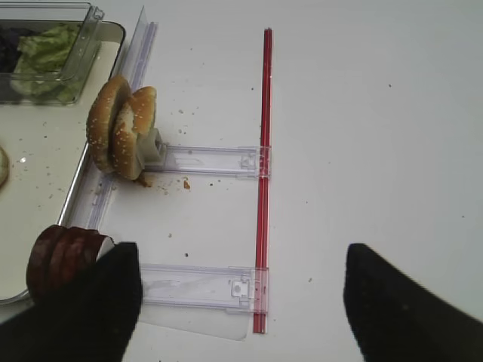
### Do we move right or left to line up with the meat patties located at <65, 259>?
Left

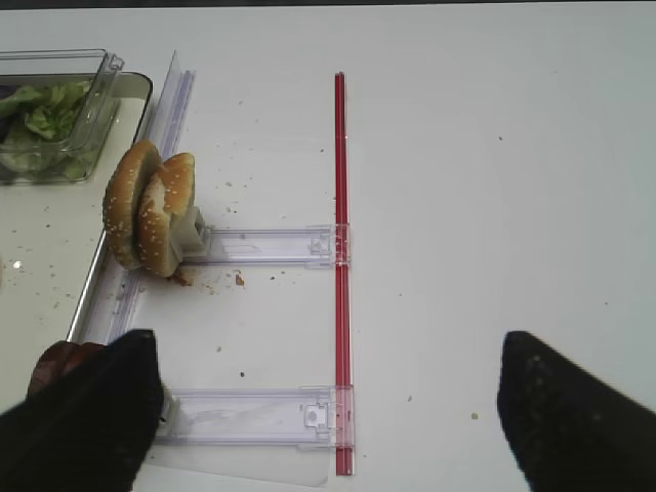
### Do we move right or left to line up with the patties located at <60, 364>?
Left

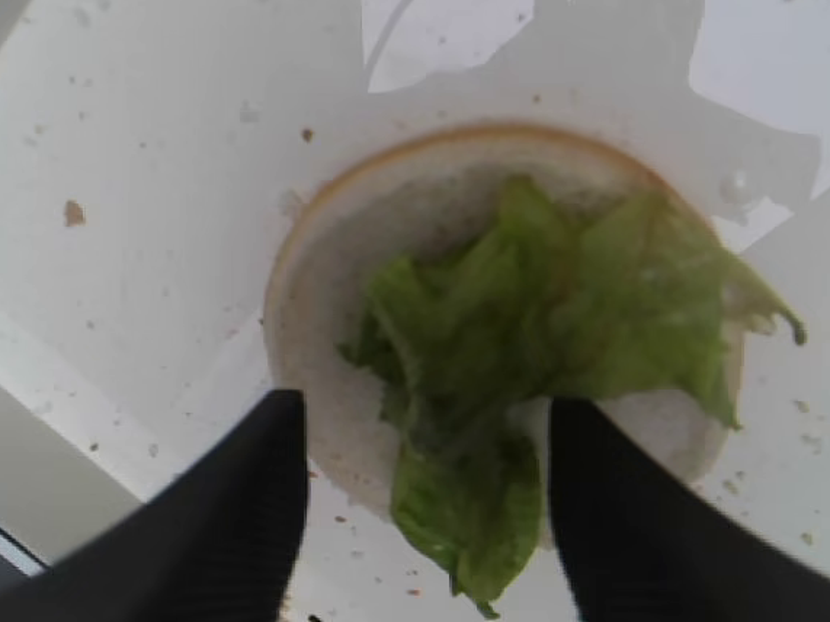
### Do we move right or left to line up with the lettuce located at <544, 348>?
Right

